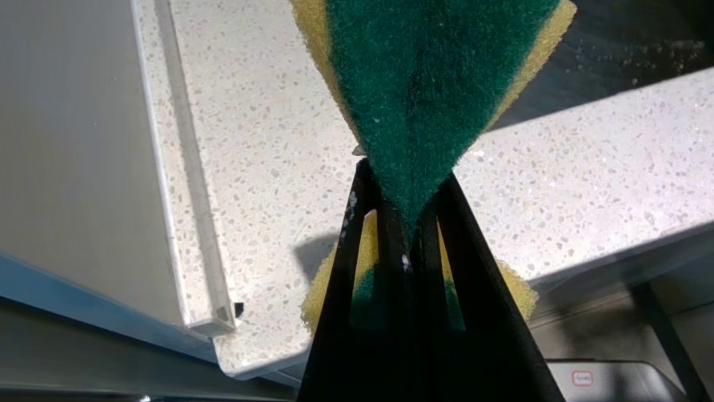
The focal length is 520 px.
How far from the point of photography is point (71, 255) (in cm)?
16.1

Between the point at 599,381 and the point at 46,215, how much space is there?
897mm

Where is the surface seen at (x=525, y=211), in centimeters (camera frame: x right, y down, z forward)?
(10.2, 0.6, 31.6)

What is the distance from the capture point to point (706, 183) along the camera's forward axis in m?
0.32

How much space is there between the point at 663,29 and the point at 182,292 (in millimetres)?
658

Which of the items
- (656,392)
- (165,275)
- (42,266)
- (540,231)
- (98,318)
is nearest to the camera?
(42,266)

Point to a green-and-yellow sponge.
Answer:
(427, 57)

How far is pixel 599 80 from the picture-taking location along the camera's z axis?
0.61m

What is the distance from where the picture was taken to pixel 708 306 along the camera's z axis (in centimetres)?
89.4

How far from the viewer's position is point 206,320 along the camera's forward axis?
258mm

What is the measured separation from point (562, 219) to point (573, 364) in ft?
2.12

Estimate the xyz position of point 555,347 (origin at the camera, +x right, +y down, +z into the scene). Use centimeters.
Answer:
(41.3, 30.6, 108.3)

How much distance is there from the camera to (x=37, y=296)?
0.509 ft

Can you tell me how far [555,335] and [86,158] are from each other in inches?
42.63

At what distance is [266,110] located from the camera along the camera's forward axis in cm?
33.8

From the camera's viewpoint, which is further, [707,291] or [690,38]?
[707,291]

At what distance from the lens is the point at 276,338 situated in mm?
288

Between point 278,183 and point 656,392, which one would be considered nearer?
point 278,183
